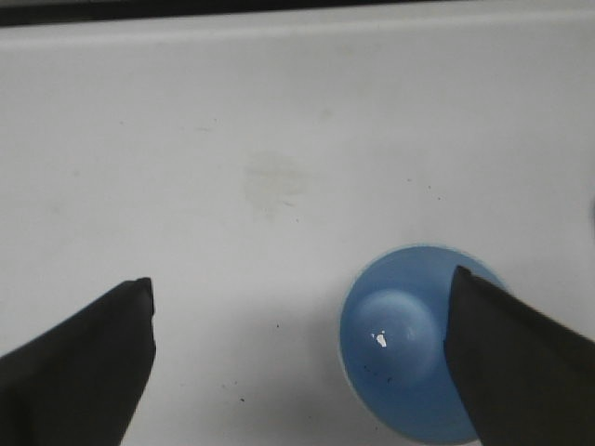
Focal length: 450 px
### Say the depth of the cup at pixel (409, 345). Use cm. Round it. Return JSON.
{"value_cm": 25}

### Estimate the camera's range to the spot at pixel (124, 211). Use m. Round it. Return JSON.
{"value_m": 0.27}

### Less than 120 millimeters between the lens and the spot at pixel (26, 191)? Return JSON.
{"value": false}

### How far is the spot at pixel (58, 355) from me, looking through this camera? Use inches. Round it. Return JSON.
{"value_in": 3}

